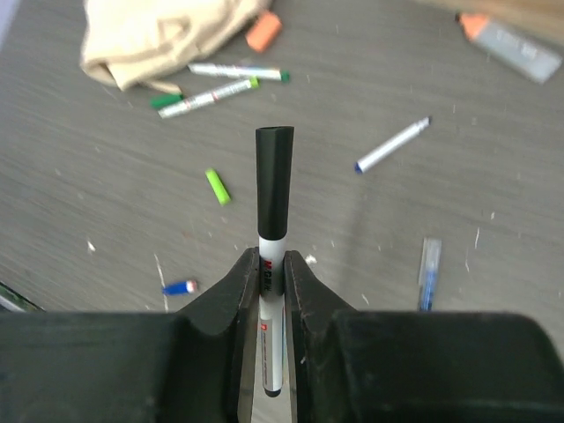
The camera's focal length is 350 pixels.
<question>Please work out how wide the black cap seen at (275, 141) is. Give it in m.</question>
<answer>0.011 m, roughly.</answer>
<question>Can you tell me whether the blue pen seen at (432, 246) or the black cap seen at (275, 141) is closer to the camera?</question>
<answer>the black cap</answer>
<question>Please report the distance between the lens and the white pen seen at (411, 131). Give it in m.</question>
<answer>0.335 m.</answer>
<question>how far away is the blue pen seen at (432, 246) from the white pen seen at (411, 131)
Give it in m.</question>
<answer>It comes to 0.112 m.</answer>
